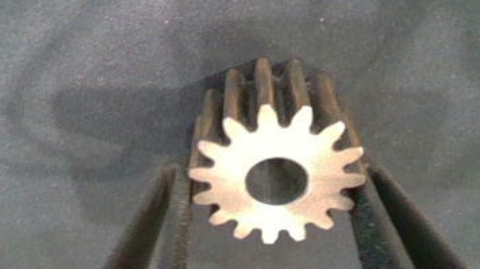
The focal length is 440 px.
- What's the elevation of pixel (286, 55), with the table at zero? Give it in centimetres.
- Approx. 0.0 cm.
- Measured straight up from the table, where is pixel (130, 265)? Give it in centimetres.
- Approx. 5.2 cm.
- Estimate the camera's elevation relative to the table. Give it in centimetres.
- Approx. 10.8 cm.
